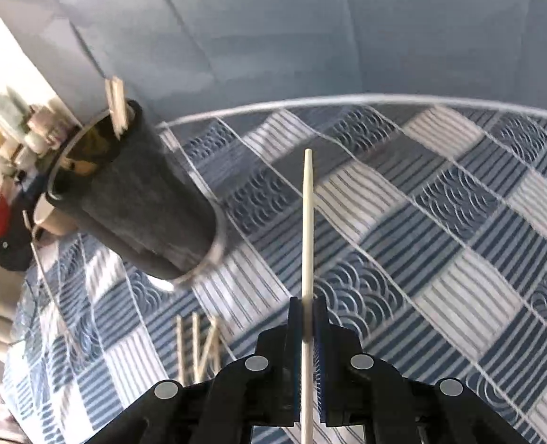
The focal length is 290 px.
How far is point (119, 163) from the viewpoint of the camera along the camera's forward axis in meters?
0.177

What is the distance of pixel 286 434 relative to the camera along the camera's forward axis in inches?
7.32

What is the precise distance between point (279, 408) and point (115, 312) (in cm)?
31.2

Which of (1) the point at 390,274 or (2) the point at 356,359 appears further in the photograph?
(1) the point at 390,274

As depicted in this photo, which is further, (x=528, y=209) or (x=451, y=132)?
(x=451, y=132)

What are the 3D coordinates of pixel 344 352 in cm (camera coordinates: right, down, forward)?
(2.1, 4.0, 8.0)

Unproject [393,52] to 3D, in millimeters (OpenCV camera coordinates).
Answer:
(134, -200, 276)

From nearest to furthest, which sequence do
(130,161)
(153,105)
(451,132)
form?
1. (130,161)
2. (451,132)
3. (153,105)

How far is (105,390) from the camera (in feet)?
0.826

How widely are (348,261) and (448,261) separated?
9.0 cm

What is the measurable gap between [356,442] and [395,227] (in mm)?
190

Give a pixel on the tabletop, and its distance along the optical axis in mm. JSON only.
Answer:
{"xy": [491, 250], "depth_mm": 206}

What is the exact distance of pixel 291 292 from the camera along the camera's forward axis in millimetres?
250

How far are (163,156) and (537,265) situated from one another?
0.343 meters

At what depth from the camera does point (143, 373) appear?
0.251 metres

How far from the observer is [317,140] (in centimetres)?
33.9

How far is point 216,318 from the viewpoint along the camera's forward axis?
0.259 meters

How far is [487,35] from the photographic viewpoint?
206 mm
